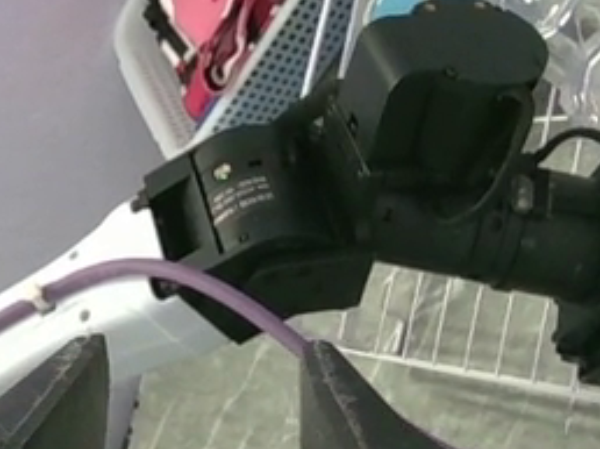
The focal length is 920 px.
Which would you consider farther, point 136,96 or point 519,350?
point 136,96

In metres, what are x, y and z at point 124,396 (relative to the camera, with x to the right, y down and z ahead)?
(-0.197, 0.193, 1.010)

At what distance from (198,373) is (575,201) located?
1.882 ft

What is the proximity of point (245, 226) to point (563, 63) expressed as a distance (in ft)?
0.832

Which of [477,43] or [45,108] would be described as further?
[45,108]

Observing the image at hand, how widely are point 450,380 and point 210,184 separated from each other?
1.200ft

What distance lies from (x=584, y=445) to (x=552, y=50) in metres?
0.243

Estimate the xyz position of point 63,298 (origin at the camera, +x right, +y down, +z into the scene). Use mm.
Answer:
(-101, 32, 383)

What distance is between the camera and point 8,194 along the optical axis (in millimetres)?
916

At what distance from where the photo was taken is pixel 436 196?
1.182ft

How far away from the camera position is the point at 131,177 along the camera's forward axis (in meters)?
1.004

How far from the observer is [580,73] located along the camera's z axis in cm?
48.8

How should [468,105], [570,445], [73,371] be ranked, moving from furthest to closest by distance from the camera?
[570,445] → [468,105] → [73,371]

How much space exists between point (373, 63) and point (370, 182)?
1.70 inches

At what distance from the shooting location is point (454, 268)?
38.6cm

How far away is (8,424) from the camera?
10.1cm

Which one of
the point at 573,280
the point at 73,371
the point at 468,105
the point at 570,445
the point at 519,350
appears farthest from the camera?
the point at 519,350

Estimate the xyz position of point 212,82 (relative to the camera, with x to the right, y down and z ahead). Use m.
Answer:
(-0.075, -0.121, 0.780)

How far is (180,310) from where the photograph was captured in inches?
14.42

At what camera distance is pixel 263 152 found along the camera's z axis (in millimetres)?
351

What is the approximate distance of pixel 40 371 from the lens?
4.81 inches

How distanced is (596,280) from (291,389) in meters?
0.436

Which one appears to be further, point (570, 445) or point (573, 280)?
point (570, 445)
